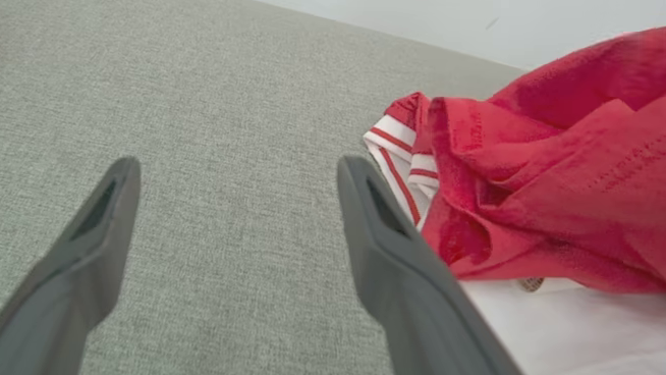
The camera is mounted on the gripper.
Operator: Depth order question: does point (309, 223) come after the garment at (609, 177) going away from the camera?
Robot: yes
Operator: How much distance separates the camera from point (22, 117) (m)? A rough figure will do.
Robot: 0.22 m or so.
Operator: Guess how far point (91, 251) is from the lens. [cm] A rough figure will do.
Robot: The camera is 8 cm from point (91, 251).
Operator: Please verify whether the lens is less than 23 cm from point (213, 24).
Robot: no
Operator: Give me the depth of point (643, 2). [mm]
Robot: It's roughly 637 mm from the lens.
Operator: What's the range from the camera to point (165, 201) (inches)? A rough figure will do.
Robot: Roughly 8 in from the viewpoint.
